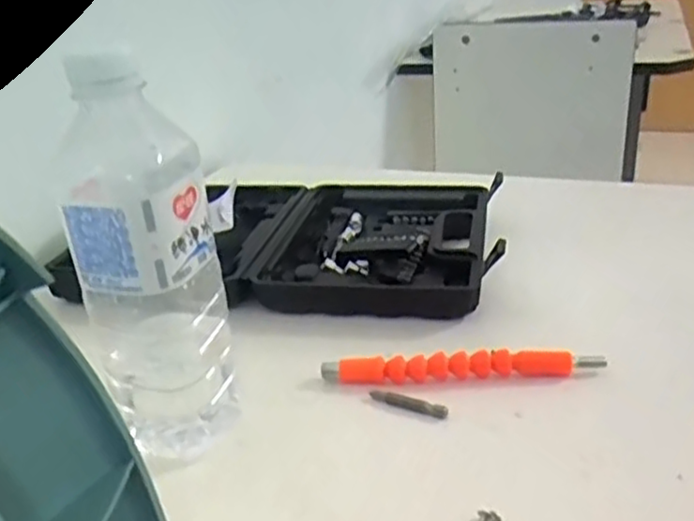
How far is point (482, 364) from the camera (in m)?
0.424
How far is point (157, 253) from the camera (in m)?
0.326
